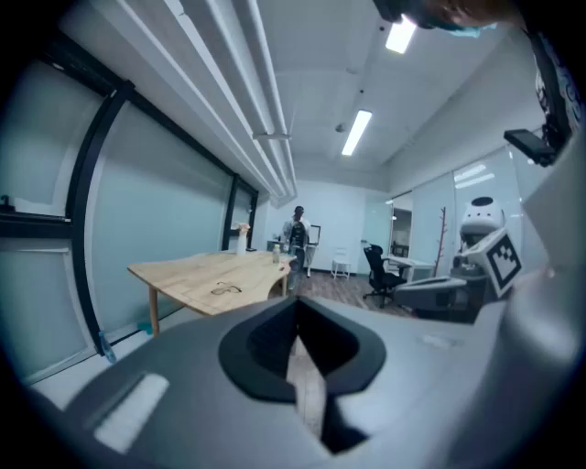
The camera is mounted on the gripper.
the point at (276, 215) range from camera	400 cm
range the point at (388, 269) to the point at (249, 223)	347 cm
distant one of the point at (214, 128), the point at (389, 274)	the point at (389, 274)
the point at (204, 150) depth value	127 cm
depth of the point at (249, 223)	300 cm
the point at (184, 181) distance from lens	115 cm
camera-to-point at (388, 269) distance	290 cm
